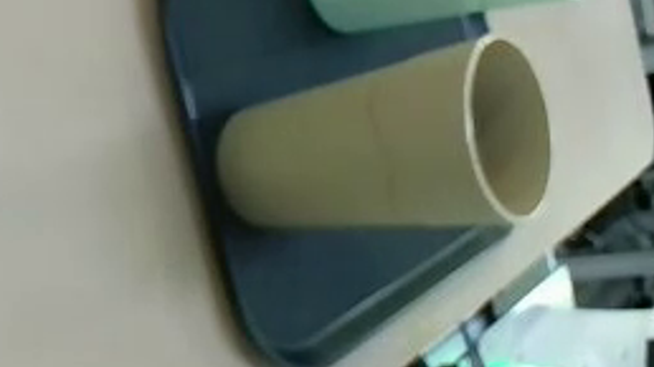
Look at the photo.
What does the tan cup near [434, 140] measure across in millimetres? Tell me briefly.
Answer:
It measures about 71 millimetres.
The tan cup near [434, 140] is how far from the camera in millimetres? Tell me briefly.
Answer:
Depth: 385 millimetres.
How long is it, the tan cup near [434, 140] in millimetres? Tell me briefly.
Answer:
Somewhere around 169 millimetres.
